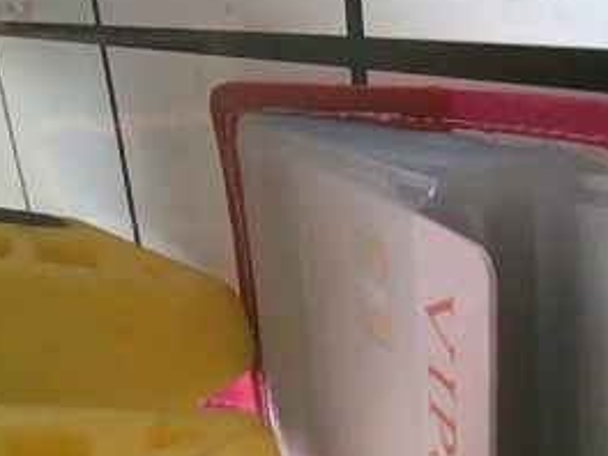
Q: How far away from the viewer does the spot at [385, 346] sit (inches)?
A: About 3.9in.
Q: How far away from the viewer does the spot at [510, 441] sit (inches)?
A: About 3.6in.
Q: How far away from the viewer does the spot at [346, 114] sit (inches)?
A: About 5.0in.
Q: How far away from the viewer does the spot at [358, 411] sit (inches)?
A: About 4.4in.
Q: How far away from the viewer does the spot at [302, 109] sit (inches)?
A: About 5.4in.
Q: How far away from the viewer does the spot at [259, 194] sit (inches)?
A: About 5.5in.
